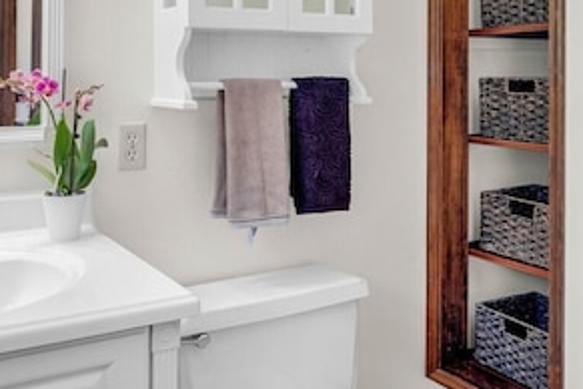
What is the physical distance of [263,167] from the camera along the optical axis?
1.62 m

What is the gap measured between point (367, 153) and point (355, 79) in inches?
10.5

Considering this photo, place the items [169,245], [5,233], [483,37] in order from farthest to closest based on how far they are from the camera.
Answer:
[483,37] > [169,245] > [5,233]

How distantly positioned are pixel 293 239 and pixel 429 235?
0.47 m

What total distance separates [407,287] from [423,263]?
0.29 ft

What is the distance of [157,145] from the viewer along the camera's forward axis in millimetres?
1641

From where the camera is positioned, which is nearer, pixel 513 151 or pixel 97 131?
pixel 97 131

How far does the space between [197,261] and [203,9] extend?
2.11ft

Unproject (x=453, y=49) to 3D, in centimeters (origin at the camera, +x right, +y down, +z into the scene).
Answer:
(47, -43, 201)

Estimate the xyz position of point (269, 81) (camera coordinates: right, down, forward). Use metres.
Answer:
(-0.06, -0.27, 1.61)

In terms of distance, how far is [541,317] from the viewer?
7.39ft

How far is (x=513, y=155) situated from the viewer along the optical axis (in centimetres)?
224

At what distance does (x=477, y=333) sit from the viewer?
2161 millimetres

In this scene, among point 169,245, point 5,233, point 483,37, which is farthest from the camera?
point 483,37

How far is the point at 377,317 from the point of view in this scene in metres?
2.08

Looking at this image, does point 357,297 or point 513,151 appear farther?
point 513,151

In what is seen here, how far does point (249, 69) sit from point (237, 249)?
1.56 feet

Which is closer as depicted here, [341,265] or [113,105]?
[113,105]

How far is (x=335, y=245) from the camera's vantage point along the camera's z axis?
77.6 inches

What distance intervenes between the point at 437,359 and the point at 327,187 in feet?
2.45

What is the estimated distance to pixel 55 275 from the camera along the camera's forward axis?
1.27m

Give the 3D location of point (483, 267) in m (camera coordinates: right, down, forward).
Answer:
(0.59, 0.22, 2.20)

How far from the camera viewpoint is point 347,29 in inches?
66.3
